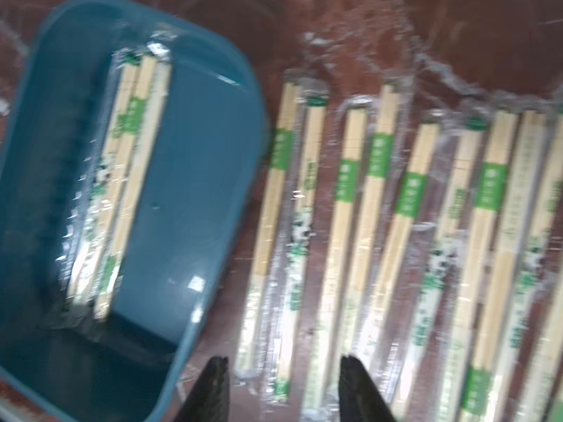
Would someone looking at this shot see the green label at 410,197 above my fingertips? Yes
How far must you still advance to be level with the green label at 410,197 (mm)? 137 millimetres
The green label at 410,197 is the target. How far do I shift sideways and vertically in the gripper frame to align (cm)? Right 8.2 centimetres; down 3.2 centimetres
